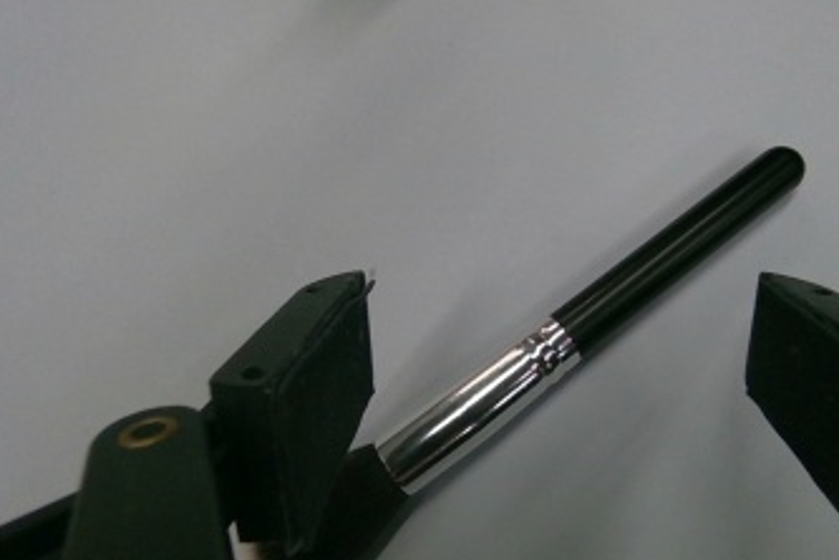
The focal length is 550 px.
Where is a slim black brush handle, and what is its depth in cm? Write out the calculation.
Location: (593, 316)
Opposite edges: (668, 227), (696, 263)
Apparent size = √((696 - 668)² + (263 - 227)²) = 46 px
True size ≈ 1.0 cm
Depth = focal length × true size / apparent size = 550 × 1.0 / 46 = 12.0 cm
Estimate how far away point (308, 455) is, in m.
0.071
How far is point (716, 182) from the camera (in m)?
0.139
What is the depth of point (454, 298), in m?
0.132
